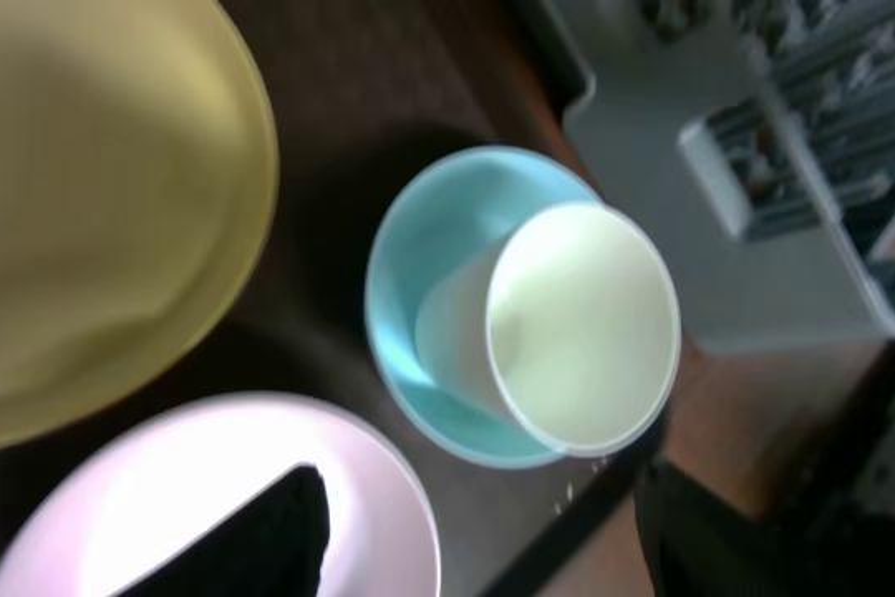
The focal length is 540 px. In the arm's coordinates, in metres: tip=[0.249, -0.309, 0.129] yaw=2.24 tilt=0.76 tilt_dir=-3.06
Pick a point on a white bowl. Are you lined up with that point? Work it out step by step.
White bowl: pixel (176, 475)
Going straight down, the gripper lands at: (343, 441)
Error right in the image ≈ -0.046 m
Error up in the image ≈ -0.012 m
Image right, in the arm's axes = (cos(yaw), sin(yaw)) = (cos(2.24), sin(2.24)) = (-0.620, 0.784)
Image up, in the arm's axes = (-sin(yaw), cos(yaw)) = (-0.784, -0.620)
Move = error right * image right + error up * image up = -0.046 * (-0.620, 0.784) + (-0.012) * (-0.784, -0.620) = (0.038, -0.029) m
New position = tip + move = (0.249, -0.309) + (0.038, -0.029) = (0.287, -0.338) m
Distance to move = sqrt(0.038^2 + (-0.029)^2) = 0.048 m
Lined up (within 0.02 m)? 0.048 >= 0.02, so no
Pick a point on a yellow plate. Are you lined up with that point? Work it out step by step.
Yellow plate: pixel (110, 141)
Going straight down, the gripper lands at: (343, 441)
Error right in the image ≈ -0.077 m
Error up in the image ≈ 0.101 m
Image right, in the arm's axes = (cos(yaw), sin(yaw)) = (cos(2.24), sin(2.24)) = (-0.620, 0.784)
Image up, in the arm's axes = (-sin(yaw), cos(yaw)) = (-0.784, -0.620)
Move = error right * image right + error up * image up = -0.077 * (-0.620, 0.784) + 0.101 * (-0.784, -0.620) = (-0.031, -0.123) m
New position = tip + move = (0.249, -0.309) + (-0.031, -0.123) = (0.218, -0.432) m
Distance to move = sqrt((-0.031)^2 + (-0.123)^2) = 0.127 m
Lined up (within 0.02 m)? 0.127 >= 0.02, so no
